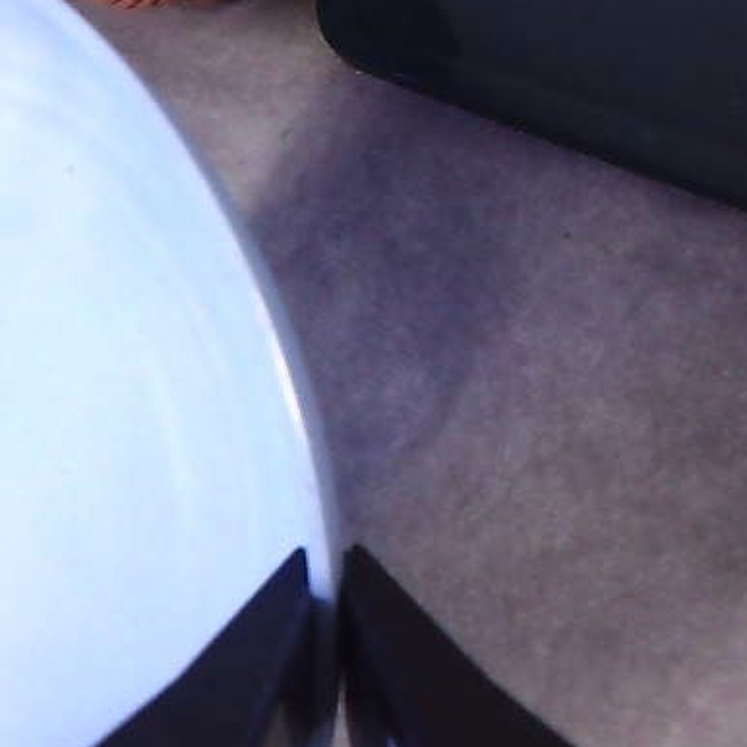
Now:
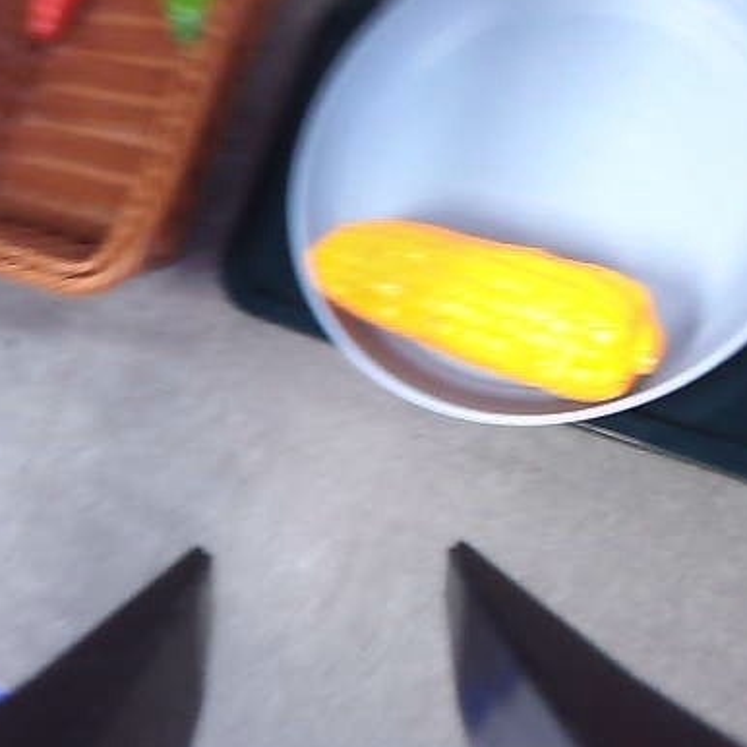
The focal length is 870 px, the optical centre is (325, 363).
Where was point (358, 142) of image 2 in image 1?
out of view
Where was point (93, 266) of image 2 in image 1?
out of view
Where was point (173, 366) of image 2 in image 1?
[243, 129]
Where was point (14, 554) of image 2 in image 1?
hidden
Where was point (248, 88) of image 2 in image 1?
out of view
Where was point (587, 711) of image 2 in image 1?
on the gripper
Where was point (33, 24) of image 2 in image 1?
out of view
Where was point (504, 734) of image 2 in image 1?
on the gripper
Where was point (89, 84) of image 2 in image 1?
out of view
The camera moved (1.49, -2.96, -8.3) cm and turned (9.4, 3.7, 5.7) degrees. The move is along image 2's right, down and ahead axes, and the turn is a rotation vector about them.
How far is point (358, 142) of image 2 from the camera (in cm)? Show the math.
Same point in image 1: out of view, so can't triangulate
Depth ≈ 37.3 cm
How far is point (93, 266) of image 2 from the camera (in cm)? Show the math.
Same point in image 1: out of view, so can't triangulate
Depth ≈ 35.7 cm
